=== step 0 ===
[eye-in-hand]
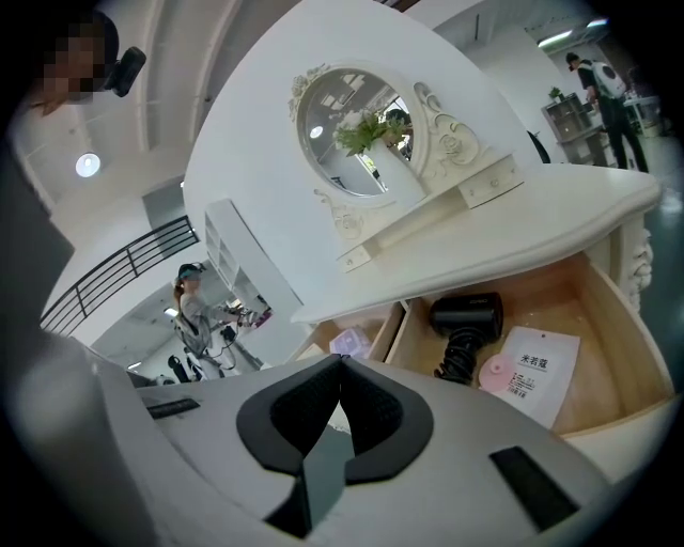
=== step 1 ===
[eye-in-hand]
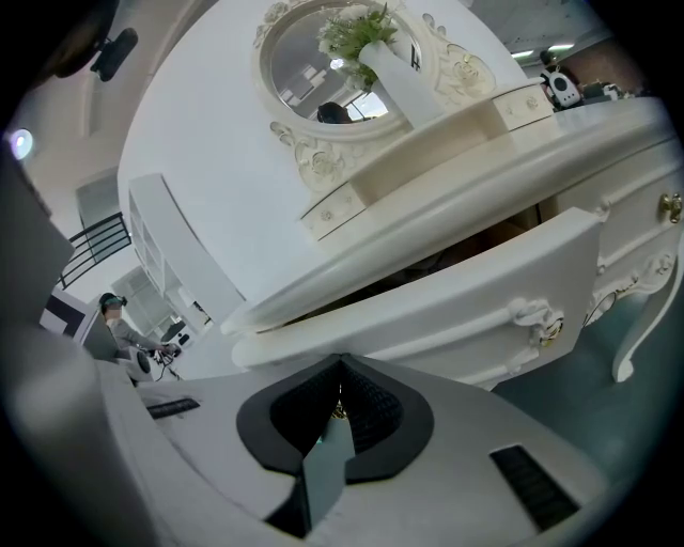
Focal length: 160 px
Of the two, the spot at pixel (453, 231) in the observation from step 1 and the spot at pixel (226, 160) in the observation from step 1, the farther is the spot at pixel (226, 160) in the observation from step 1.
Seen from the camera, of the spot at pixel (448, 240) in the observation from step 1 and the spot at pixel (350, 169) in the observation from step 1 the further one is the spot at pixel (350, 169) in the observation from step 1.
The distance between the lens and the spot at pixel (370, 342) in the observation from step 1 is 3.9 in.
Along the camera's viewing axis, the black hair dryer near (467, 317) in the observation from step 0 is 8.0 in out.
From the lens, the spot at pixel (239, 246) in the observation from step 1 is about 28.6 in away.
